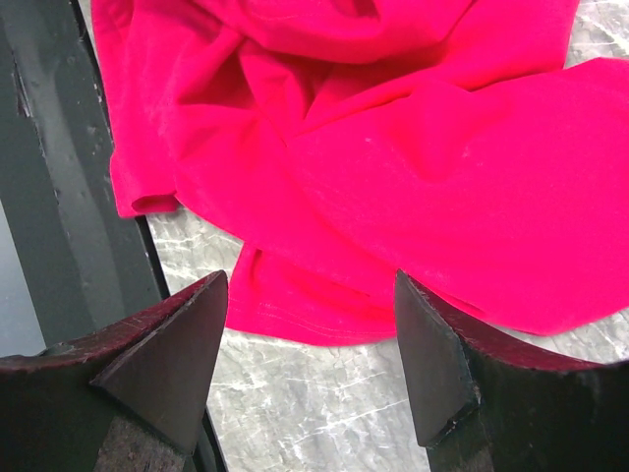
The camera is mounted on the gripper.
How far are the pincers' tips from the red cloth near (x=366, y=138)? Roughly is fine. about 106 millimeters
